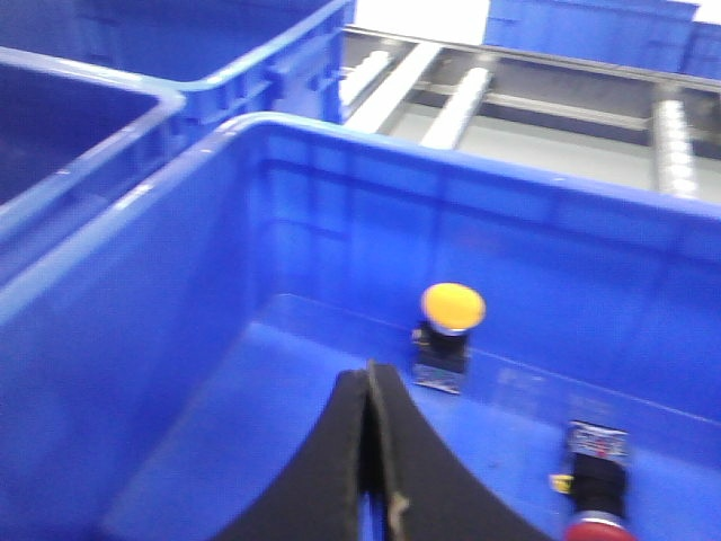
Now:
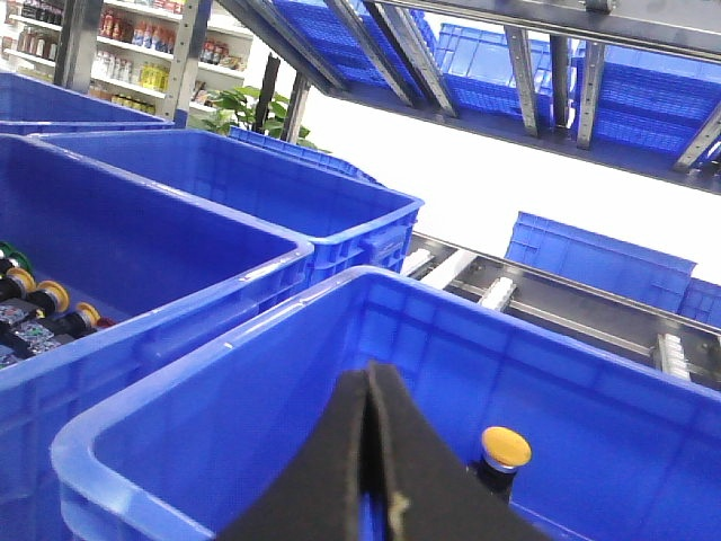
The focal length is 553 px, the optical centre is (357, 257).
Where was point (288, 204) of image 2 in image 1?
[193, 30]
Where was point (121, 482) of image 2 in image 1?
out of view
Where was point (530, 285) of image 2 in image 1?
[508, 71]
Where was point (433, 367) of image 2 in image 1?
[362, 225]
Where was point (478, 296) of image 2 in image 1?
[447, 98]
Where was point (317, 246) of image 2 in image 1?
[193, 94]
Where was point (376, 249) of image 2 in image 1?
[287, 77]
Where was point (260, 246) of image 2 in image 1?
[118, 108]
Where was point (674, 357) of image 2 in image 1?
[670, 129]
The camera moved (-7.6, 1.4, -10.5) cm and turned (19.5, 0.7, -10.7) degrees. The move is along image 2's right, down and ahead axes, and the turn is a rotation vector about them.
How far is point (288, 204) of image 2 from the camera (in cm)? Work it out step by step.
Same point in image 1: (193, 30)
Lens distortion: small
Corrected for the turn = (193, 30) rotated by (-19.5, -0.7, 10.7) degrees = (224, 204)
Disparity in x = 224 − 288 = -64 px
Pixels from centre = 224 − 357 = -133 px
Depth = (focal length × move right − pixels from centre × move ahead) ÷ disparity = (553 × (-7.6) − (-133) × (-10.5)) ÷ (-64) = (-4202.8 − 1396.5) ÷ (-64) = -5599.3 ÷ (-64) = 87.5 cm
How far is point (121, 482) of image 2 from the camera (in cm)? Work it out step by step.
Same point in image 1: out of view, so can't triangulate
Estimated depth ≈ 21.8 cm
